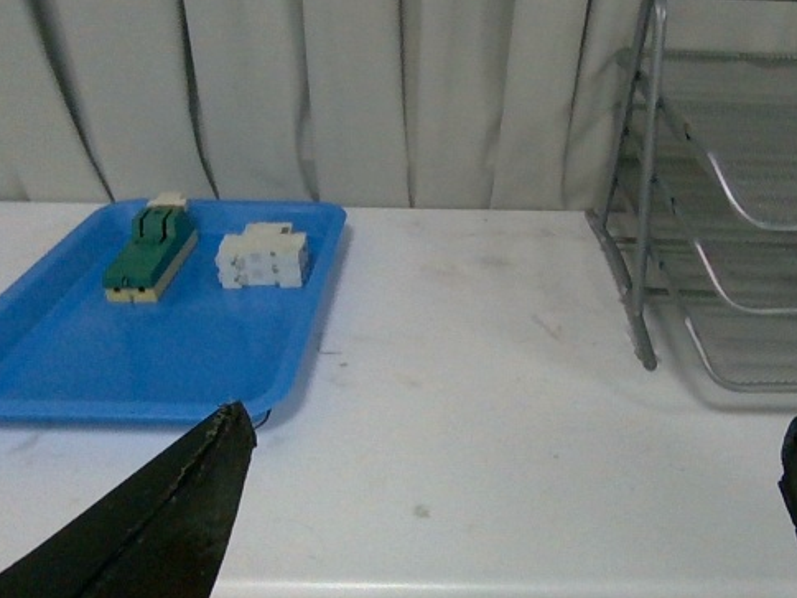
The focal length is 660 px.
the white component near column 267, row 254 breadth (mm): 81
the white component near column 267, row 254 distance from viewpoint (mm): 602
